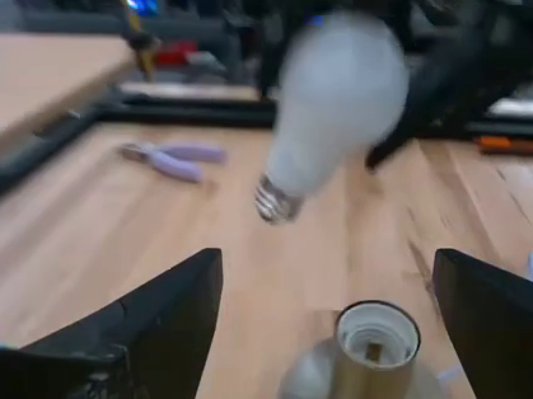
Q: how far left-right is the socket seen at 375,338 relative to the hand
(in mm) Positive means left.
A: -29
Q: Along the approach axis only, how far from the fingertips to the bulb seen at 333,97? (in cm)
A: 8.2
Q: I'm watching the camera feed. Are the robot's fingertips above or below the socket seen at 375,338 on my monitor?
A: above
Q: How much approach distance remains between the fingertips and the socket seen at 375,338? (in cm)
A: 6.9
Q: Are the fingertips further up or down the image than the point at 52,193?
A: down
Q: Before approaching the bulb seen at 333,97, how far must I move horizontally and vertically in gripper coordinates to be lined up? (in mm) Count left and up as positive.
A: (-6, 35)
